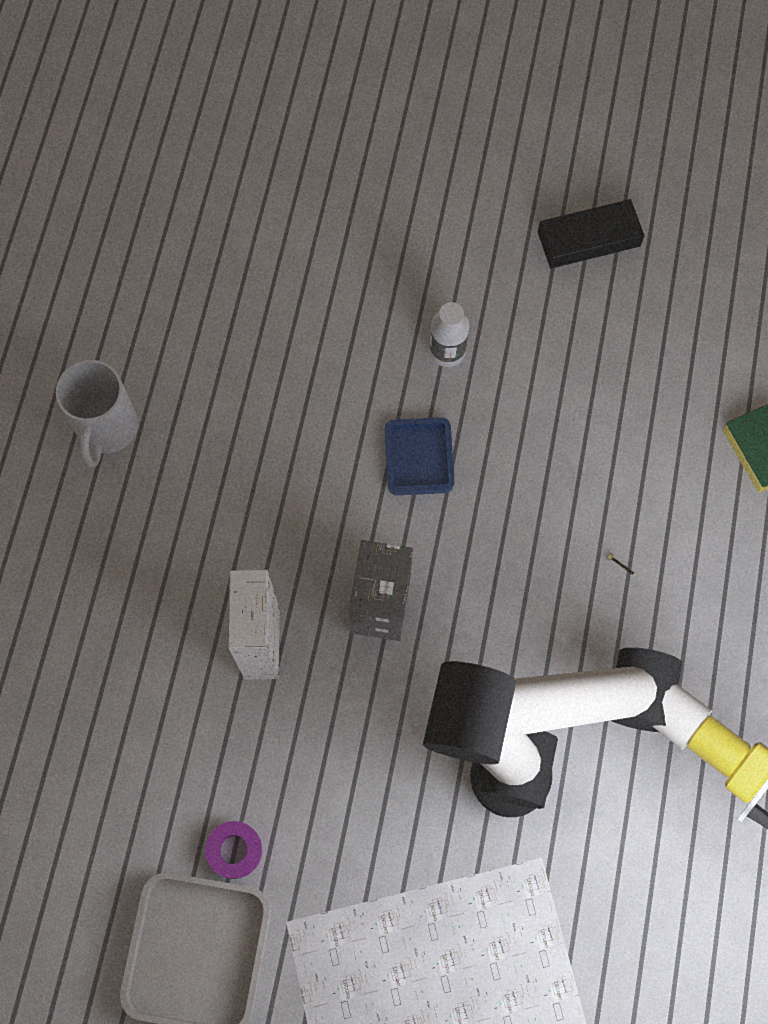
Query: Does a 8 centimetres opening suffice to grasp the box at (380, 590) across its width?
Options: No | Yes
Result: Yes
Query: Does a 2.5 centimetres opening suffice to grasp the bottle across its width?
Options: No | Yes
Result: No
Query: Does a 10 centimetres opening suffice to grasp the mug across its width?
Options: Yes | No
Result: Yes
